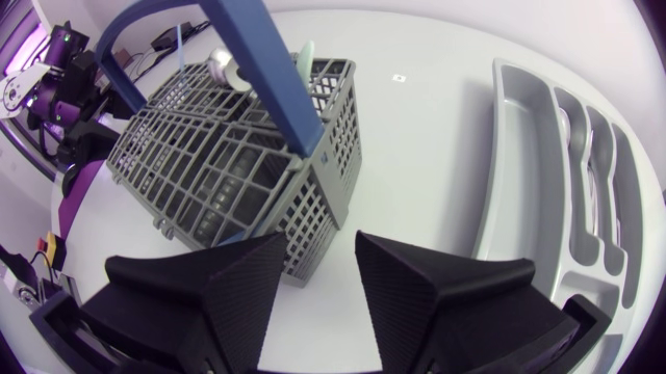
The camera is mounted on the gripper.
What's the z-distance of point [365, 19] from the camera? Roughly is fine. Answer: 43 centimetres or so.
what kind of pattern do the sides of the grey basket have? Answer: a grid of small holes
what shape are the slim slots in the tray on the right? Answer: they're long and narrow with rounded ends.
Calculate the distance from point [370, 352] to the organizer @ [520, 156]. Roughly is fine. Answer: Just about 26 centimetres.
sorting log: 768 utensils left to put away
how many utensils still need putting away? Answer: 768 utensils
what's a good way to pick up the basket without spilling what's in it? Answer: grab it by the blue handle and lift it slowly, keeping it level.
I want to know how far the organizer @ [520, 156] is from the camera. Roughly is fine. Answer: 20 centimetres or so.
